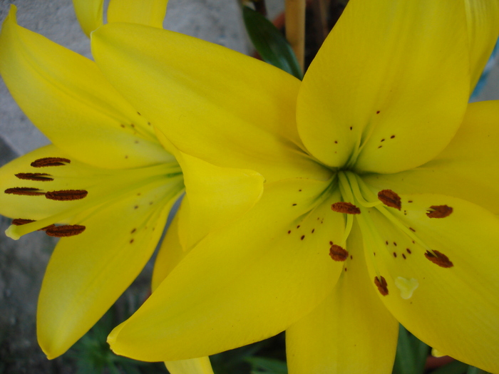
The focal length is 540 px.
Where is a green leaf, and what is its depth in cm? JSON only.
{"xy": [270, 43], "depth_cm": 21.7}
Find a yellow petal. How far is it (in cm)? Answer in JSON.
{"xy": [207, 98], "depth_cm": 14.6}
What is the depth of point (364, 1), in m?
0.136
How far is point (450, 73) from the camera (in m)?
0.142
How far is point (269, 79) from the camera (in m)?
0.150
